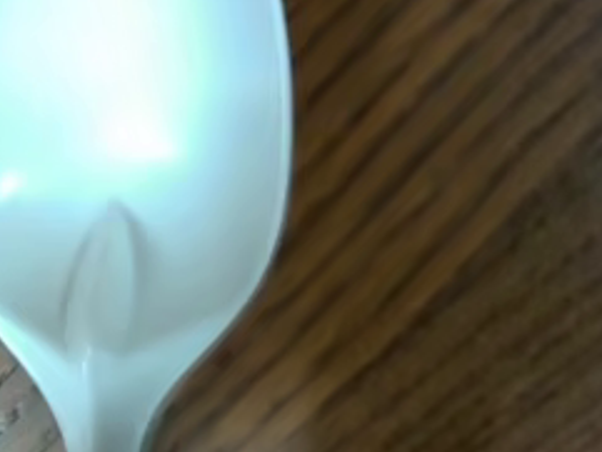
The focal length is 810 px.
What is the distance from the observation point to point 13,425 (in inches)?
3.68

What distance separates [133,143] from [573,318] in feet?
0.16

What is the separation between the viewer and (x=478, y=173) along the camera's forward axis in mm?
86

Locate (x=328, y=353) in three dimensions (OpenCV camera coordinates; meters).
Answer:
(0.003, 0.014, 0.091)

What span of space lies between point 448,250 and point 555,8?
26mm

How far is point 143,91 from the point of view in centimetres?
8.3

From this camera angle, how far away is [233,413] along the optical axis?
0.09 m

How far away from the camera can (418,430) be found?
9.3 centimetres

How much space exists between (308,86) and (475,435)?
4.3 cm

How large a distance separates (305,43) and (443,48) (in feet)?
0.04

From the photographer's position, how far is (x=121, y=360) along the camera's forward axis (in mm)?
89

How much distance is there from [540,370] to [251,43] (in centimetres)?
4.7

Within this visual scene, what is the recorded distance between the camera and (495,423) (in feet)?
0.30

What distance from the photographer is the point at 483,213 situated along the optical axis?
87 millimetres

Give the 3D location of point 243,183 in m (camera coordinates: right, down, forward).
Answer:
(-0.006, -0.004, 0.085)

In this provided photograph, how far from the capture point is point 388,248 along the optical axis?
0.289 ft

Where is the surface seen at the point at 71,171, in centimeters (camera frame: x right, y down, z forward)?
(-2.5, -0.6, 8.4)
